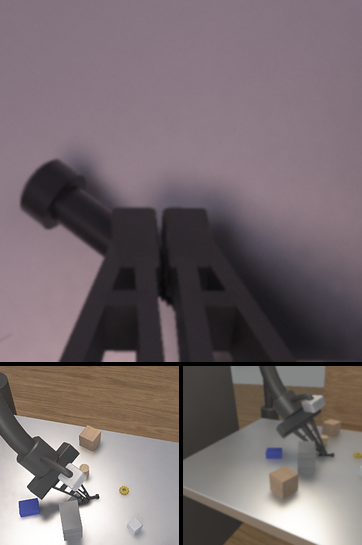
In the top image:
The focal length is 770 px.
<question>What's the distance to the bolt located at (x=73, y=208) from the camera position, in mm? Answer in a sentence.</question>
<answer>From the lens, the bolt located at (x=73, y=208) is about 140 mm away.</answer>
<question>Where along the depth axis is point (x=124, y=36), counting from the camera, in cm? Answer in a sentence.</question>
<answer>Point (x=124, y=36) is at a depth of 15.2 cm.</answer>
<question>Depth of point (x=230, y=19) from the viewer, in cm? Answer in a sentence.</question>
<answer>Along the camera's viewing axis, point (x=230, y=19) is 14.7 cm out.</answer>
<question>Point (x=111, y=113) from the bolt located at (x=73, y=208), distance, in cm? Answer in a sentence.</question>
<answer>distance from point (x=111, y=113) to the bolt located at (x=73, y=208) is roughly 2.2 cm</answer>
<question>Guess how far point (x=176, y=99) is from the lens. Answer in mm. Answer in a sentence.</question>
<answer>In this image, the depth of point (x=176, y=99) is roughly 148 mm.</answer>
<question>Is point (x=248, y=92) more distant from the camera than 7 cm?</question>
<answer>Yes</answer>
